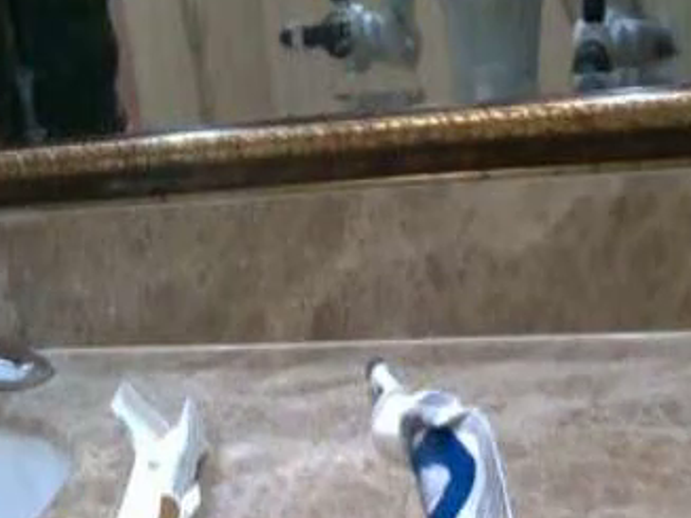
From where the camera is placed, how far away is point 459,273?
1.967ft

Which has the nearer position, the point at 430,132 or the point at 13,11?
the point at 430,132

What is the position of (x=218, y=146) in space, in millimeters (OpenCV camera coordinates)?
(-108, -73, 656)

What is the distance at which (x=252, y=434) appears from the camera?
21.15 inches

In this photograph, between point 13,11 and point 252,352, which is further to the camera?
point 13,11

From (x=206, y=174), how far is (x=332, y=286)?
13.7 cm

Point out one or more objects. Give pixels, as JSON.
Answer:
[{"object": "white-and-blue tube", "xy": [446, 468]}]

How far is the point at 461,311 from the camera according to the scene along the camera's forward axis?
0.603 metres

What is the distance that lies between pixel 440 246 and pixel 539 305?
0.312ft

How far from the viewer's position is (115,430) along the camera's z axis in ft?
1.941

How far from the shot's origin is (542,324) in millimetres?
579

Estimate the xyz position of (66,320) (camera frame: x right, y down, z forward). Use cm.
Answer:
(-27.0, 4.9, 74.2)

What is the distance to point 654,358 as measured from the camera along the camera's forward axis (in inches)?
20.07

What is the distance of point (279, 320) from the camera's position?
66.6 cm

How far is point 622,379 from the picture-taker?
49.4 centimetres

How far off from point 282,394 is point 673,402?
31.2cm

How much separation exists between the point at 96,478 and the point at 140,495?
0.100m
